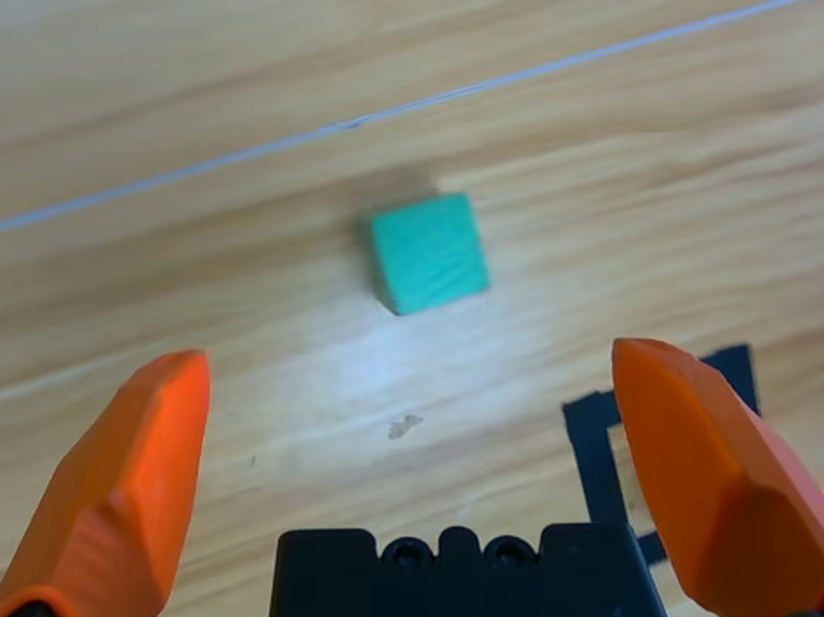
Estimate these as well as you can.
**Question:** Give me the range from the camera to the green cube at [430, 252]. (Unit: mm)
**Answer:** 270

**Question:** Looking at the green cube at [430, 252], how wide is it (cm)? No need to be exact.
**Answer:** 5

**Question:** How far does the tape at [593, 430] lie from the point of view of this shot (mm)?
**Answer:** 339

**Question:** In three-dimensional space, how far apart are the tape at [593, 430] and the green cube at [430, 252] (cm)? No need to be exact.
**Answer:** 14

